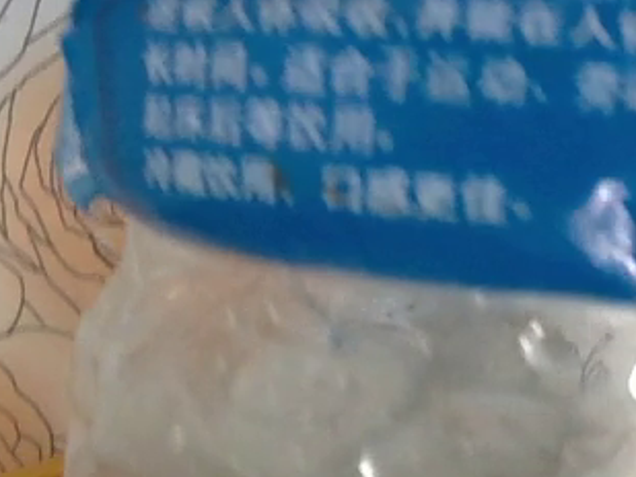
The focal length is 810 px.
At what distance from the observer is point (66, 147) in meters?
0.092

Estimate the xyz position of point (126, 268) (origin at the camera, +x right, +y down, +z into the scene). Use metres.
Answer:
(-0.019, 0.003, 0.085)

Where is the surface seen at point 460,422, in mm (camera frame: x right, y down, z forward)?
(10, 13, 59)

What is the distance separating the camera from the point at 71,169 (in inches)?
3.64

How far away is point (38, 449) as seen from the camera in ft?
0.330

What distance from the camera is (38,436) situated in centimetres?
10.0

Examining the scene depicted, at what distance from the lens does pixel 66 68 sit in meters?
0.094

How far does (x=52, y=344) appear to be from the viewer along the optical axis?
99 mm

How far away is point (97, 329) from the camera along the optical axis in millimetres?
94

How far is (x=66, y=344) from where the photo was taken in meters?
0.099

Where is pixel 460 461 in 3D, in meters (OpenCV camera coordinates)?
(0.010, 0.016, 0.058)

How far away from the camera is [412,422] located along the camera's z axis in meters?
0.059
